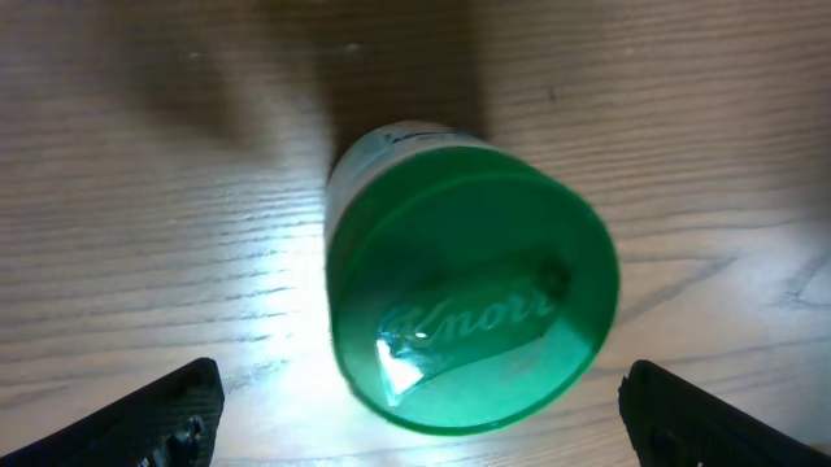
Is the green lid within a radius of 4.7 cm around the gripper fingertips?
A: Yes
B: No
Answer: A: Yes
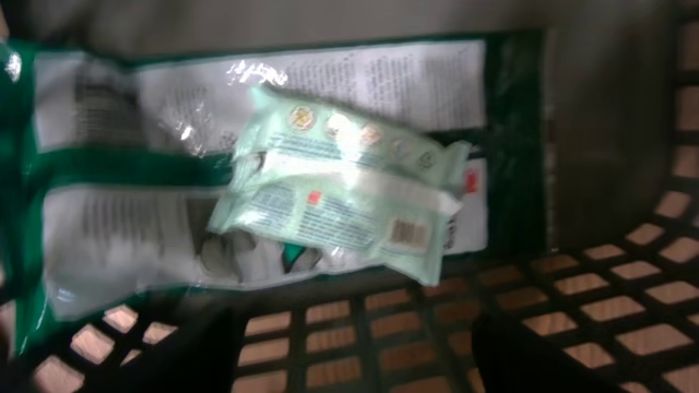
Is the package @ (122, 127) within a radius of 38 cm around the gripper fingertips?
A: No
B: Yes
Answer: B: Yes
